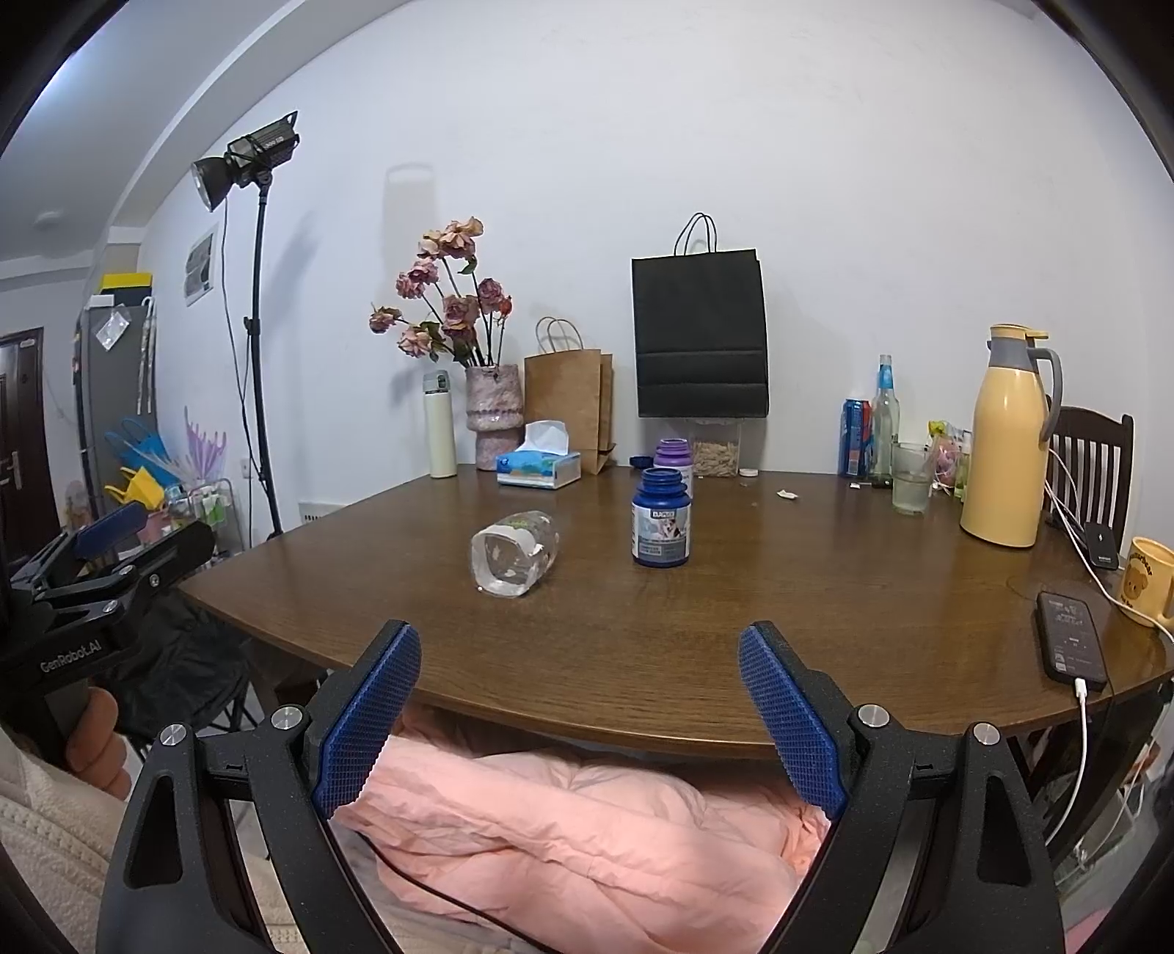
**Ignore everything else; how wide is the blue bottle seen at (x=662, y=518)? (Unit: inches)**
2.4

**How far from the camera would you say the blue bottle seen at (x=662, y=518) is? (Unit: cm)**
45.3

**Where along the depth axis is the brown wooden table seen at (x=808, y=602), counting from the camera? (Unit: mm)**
371

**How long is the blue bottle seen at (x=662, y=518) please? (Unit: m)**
0.105

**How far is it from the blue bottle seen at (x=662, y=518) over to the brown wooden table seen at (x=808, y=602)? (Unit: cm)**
16.9

